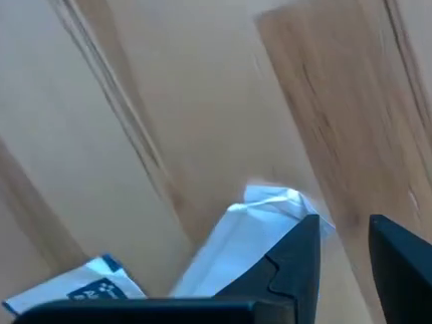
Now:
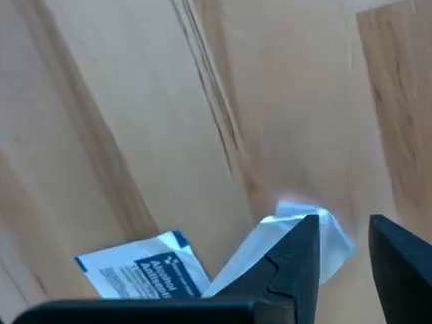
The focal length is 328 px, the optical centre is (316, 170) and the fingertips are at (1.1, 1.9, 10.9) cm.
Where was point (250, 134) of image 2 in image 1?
[168, 150]
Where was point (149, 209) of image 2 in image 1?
[74, 238]
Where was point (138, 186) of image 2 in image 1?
[57, 215]
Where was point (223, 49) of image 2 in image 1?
[125, 65]
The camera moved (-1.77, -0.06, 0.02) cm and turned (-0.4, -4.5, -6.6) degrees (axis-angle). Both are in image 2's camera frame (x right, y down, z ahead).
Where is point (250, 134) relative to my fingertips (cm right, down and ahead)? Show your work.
Match in image 1: (168, 150)
Lens distortion: small
Without the rotation = (168, 150) rotated by (0.4, 4.5, 6.6) degrees = (201, 133)
Shift in x = 201 − 250 = -49 px
Pixels from centre = 201 − 316 = -115 px
Depth = (focal length × move right − pixels from centre × move ahead) / shift = (328 × (-1.77) − (-115) × 0.02) / (-49) = (-580.56 − (-2.3)) / (-49) = -578.26 / (-49) = 11.8 cm
Right of the camera = (x − centre x) × depth / focal length = (250 − 316) × 11.8 / 328 = -2.4 cm
Down from the camera = (y − centre y) × depth / focal length = (134 − 170) × 11.8 / 328 = -1.3 cm
From the fingertips = (right, down, depth) − fingertips = (-2.4, -1.3, 11.8) − (1.1, 1.9, 10.9) = (-3.5, -3.2, 0.9) cm
Between the fingers? no
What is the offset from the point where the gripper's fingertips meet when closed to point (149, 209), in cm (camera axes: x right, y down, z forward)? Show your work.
Match in image 1: (74, 238)
Lens distortion: small
Without the rotation = (74, 238) rotated by (0.4, 4.5, 6.6) degrees = (106, 207)
Shift in x = 106 − 149 = -43 px
Pixels from centre = 106 − 316 = -210 px
Depth = (focal length × move right − pixels from centre × move ahead) / shift = (328 × (-1.77) − (-210) × 0.02) / (-43) = (-580.56 − (-4.2)) / (-43) = -576.36 / (-43) = 13.4 cm
Right of the camera = (x − centre x) × depth / focal length = (149 − 316) × 13.4 / 328 = -6.8 cm
Down from the camera = (y − centre y) × depth / focal length = (209 − 170) × 13.4 / 328 = 1.6 cm
From the fingertips = (right, down, depth) − fingertips = (-6.8, 1.6, 13.4) − (1.1, 1.9, 10.9) = (-7.9, -0.3, 2.5) cm
Between the fingers? no
